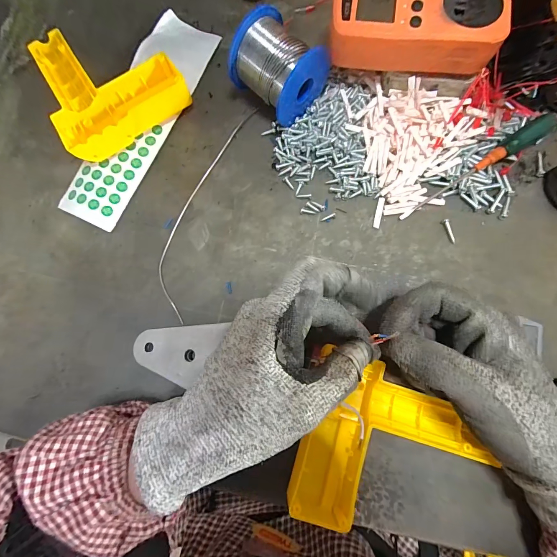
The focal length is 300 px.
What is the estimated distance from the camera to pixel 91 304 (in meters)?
0.262

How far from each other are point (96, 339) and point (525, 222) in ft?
1.269

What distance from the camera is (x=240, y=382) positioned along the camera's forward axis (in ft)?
0.490

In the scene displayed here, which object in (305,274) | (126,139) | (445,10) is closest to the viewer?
(305,274)

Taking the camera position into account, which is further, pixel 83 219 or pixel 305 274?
pixel 83 219

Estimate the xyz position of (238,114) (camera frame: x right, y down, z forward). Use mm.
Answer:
(-38, -157, 284)

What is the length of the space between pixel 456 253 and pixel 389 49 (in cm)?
17.2

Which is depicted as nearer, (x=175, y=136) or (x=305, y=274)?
(x=305, y=274)

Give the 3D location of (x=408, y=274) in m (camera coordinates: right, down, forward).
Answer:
(0.114, -0.003, 0.259)

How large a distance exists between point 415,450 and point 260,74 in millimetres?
327

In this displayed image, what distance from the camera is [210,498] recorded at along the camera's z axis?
377 mm

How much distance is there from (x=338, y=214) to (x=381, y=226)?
39mm

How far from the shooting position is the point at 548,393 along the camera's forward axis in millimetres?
163

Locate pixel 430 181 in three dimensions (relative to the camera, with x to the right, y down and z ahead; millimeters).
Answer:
(137, -87, 266)

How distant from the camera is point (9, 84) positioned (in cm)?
29.5

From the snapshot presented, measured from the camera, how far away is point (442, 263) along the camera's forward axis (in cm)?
26.0

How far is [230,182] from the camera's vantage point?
0.277 metres

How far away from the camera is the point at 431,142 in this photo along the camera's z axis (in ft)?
0.867

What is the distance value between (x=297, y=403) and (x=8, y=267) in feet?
0.964

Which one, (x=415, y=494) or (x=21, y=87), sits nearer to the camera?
(x=415, y=494)

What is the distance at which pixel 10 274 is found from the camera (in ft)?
0.887

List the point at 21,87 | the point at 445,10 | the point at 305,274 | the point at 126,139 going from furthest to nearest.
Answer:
the point at 21,87 > the point at 126,139 > the point at 445,10 > the point at 305,274

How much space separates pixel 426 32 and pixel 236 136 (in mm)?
168
